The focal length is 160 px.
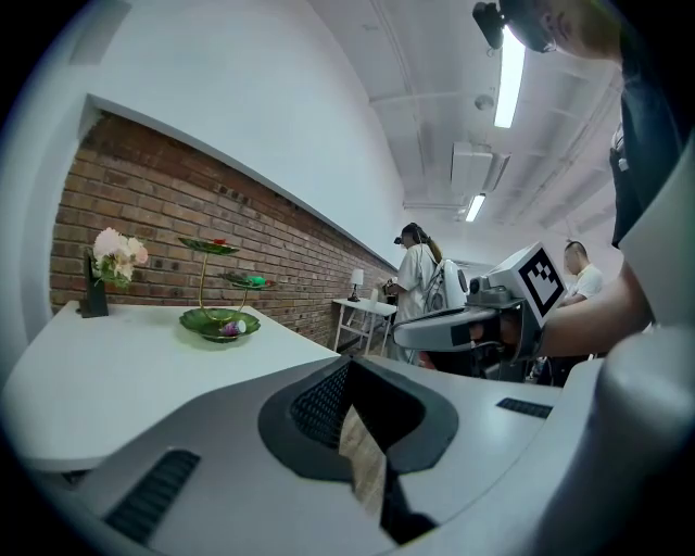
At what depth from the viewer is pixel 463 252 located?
12.597ft

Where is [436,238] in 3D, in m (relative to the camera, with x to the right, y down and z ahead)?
(2.348, -1.078, 4.074)

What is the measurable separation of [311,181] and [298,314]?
3.279 ft

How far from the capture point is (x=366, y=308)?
158.1cm

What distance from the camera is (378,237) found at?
2.228 meters

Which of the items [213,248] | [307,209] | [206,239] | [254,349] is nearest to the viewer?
[213,248]

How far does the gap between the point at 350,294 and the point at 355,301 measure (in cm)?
23.9

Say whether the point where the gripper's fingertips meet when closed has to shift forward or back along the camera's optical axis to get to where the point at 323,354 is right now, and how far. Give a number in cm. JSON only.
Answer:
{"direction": "forward", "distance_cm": 38.7}

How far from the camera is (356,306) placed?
1604 millimetres

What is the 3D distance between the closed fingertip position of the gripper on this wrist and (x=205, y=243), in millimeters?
419

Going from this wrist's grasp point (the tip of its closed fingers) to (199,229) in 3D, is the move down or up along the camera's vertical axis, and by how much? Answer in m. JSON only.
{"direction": "up", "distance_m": 0.280}

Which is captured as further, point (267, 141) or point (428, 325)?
point (267, 141)

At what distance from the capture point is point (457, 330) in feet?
0.426

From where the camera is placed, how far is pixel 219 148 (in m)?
0.469

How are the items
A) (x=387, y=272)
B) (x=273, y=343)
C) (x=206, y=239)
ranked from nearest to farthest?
(x=273, y=343), (x=206, y=239), (x=387, y=272)

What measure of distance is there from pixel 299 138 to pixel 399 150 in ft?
6.873

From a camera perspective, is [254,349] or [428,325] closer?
[428,325]

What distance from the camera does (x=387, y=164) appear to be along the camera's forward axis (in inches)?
83.33

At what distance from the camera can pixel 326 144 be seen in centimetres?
101.4

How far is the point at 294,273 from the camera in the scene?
1201mm

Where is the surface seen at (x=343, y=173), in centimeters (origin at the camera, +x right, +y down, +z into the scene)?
(-4.6, -90.2, 126.8)

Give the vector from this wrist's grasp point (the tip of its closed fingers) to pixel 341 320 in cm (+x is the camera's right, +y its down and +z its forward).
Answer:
(-8.6, 39.2, 156.3)

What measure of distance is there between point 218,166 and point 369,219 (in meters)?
1.571

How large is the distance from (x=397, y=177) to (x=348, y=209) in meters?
1.959

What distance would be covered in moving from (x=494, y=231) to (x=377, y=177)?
151.52 inches

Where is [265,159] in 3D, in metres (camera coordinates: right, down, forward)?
(-0.423, -0.605, 0.671)

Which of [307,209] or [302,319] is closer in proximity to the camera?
[307,209]
